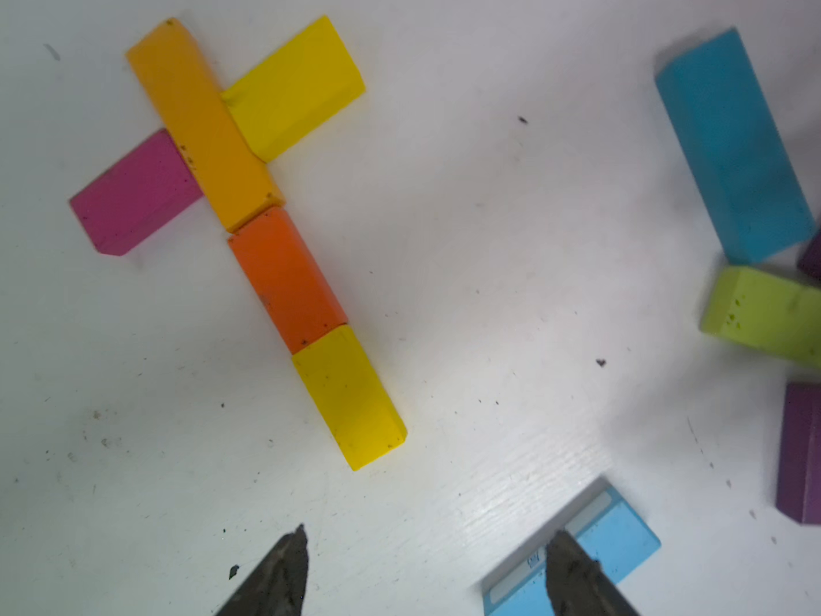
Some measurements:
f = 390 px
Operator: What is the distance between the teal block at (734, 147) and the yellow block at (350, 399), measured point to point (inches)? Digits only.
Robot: 7.9
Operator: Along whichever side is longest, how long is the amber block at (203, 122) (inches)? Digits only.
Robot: 3.7
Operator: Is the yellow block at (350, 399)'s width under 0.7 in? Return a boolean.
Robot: false
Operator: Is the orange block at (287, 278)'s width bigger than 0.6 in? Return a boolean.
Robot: true
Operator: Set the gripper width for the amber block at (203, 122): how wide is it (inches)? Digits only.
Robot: 1.2
